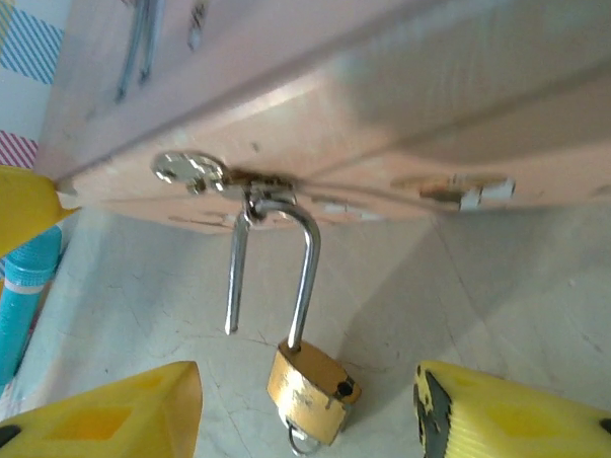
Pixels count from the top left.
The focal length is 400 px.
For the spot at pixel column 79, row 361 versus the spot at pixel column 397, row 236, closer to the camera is the spot at pixel column 397, row 236.
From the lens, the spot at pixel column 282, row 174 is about 97mm away.
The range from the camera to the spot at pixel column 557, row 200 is 101mm.
